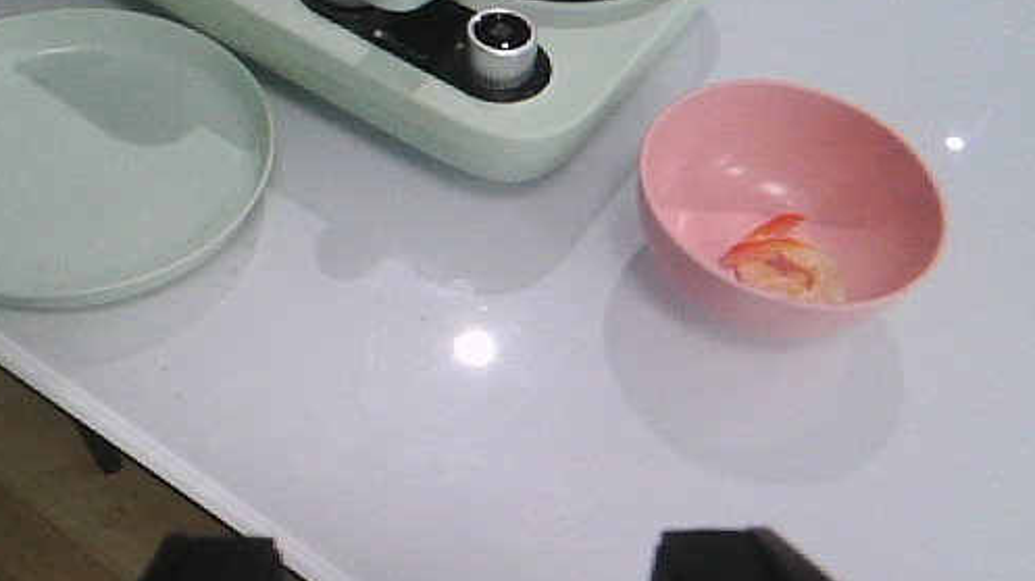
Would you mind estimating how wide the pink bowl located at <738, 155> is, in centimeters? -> 13.5cm.
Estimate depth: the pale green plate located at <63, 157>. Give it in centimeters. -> 48.8cm.
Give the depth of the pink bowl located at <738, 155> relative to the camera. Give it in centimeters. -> 49.3cm.
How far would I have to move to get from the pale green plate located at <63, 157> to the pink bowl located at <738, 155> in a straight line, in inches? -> 12.6in.
